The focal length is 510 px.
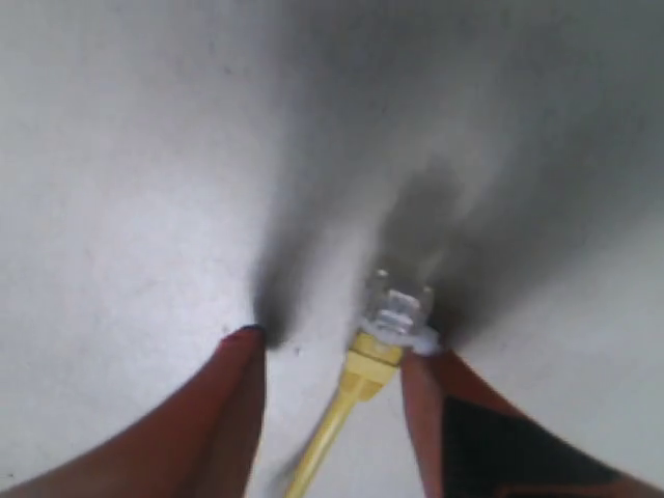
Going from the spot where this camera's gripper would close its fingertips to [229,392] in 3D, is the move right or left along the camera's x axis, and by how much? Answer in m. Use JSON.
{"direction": "left", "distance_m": 0.019}

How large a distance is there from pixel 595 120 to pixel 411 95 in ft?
0.108

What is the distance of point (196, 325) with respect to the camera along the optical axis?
0.412 feet

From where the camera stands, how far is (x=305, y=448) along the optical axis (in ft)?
0.471

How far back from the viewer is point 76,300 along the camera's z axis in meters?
0.126

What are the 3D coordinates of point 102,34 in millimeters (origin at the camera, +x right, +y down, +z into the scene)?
(-41, -35, 93)

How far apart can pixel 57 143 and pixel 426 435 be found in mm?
94

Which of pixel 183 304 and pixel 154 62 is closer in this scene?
pixel 154 62

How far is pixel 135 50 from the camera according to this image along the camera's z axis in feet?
0.309

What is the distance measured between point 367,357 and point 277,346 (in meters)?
0.025

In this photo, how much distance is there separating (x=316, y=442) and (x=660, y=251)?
0.093 metres

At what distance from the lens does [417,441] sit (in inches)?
4.17

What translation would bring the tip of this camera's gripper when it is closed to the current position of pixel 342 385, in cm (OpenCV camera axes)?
(0.1, 0.7, 0.5)

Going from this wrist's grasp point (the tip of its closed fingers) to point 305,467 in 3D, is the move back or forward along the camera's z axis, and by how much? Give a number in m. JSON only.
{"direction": "forward", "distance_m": 0.019}

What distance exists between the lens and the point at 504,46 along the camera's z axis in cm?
8.8

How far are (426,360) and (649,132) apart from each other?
5.8 cm

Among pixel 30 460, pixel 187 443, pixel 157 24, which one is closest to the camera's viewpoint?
pixel 187 443

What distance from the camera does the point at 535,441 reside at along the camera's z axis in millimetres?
73

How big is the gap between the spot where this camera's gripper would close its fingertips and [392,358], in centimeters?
1.4

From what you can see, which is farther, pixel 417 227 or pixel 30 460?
pixel 30 460

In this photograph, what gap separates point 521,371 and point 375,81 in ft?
0.254

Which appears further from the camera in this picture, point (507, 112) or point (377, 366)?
point (377, 366)

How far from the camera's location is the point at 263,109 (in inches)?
3.83

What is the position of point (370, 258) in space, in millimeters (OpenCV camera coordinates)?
(9, 7, 111)

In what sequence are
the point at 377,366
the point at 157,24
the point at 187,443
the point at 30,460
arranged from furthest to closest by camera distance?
the point at 30,460 > the point at 377,366 > the point at 157,24 > the point at 187,443

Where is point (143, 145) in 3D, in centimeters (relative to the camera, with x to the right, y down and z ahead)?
(-3.8, -1.6, 10.4)

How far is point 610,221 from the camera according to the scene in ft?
0.333
